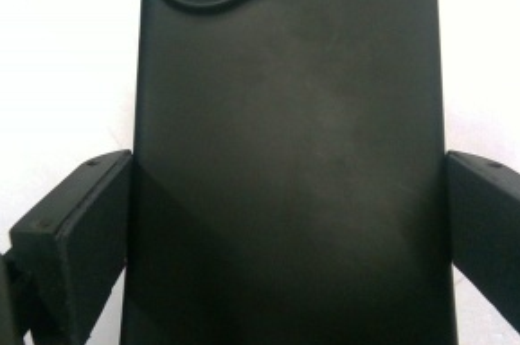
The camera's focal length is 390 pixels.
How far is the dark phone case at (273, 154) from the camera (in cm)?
8.3
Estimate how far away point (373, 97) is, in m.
0.083
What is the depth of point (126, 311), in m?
0.081
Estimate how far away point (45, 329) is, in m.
0.063
